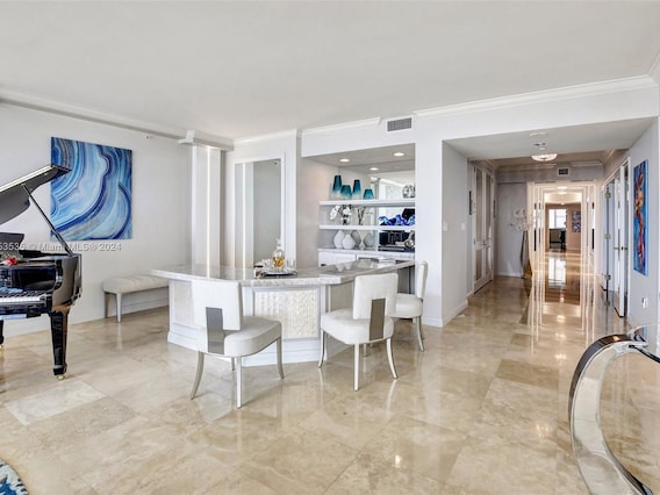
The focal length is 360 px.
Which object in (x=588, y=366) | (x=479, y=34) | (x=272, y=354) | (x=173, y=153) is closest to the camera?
(x=588, y=366)

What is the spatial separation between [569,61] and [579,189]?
29.7 ft

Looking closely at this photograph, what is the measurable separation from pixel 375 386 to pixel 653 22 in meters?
3.47

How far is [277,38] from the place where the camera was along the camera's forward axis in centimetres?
292

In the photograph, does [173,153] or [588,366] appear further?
[173,153]

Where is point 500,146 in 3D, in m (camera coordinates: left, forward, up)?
(-2.38, 4.93, 1.40)

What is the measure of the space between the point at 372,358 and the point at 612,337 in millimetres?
2300

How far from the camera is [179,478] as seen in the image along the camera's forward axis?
6.28 ft

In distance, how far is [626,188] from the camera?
16.8 feet

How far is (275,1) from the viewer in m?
2.43

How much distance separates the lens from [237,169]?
21.4 ft

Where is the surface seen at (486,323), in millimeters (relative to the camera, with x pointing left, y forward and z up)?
(-2134, 4820, -1036)

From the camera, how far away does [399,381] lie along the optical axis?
3.06 m

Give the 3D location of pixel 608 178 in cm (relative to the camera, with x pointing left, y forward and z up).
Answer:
(-575, 720, 143)

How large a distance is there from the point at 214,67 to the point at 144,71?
733 mm

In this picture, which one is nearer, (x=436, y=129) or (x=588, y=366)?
(x=588, y=366)

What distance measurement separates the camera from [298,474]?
1.92 m

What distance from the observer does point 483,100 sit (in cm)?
419

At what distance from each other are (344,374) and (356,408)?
0.62 metres

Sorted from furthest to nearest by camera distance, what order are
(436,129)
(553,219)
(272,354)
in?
1. (553,219)
2. (436,129)
3. (272,354)

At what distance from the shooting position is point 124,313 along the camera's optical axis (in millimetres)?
5539

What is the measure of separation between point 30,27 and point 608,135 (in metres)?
5.82

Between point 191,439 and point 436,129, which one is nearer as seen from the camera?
point 191,439
